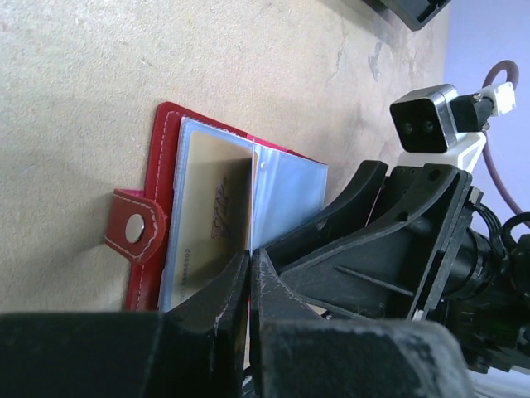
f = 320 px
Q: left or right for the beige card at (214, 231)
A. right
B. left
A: B
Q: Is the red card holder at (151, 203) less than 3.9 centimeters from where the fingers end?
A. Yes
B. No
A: B
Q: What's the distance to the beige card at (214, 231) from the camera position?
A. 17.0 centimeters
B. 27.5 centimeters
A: A
